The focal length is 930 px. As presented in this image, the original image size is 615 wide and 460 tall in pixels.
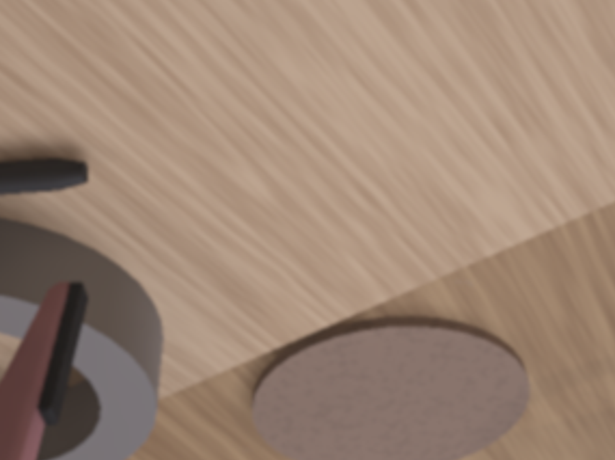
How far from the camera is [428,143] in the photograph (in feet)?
0.762

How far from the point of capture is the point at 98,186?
0.240 metres

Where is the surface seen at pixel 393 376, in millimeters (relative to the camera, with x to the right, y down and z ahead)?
(28, 47, 309)

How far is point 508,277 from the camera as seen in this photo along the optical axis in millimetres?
278

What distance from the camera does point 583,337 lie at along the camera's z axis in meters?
0.304

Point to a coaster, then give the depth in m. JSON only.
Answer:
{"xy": [389, 396], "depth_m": 0.318}

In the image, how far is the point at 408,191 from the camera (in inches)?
9.66

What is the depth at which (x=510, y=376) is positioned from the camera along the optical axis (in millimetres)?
312

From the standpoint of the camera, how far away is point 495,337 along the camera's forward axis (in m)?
0.300

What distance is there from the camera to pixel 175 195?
9.58 inches
